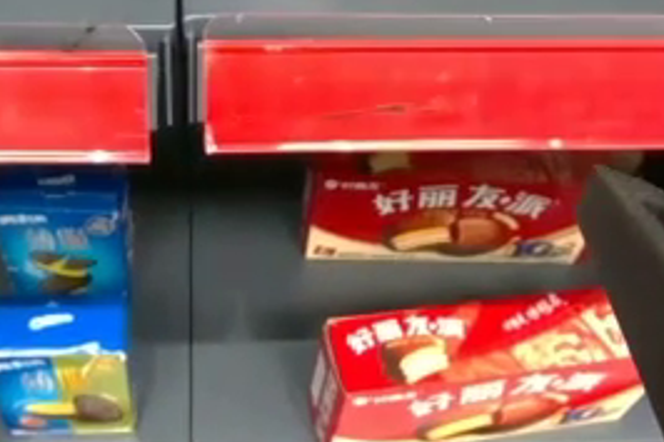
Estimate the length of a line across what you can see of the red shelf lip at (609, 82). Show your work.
Physical size ~ 3.8 cm
Endpoints: (609, 38), (609, 148)
Size in the image = 148 - 38 = 110 px
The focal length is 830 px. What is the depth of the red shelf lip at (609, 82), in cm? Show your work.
Depth = focal length * physical size / size in the image = 830 * 3.8 / 110 = 28.7 cm
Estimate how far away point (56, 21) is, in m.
0.270
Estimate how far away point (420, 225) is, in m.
0.624
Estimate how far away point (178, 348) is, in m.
0.609
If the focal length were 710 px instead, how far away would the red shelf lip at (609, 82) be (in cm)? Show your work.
Depth = focal length * physical size / size in the image = 710 * 3.8 / 110 = 24.5 cm
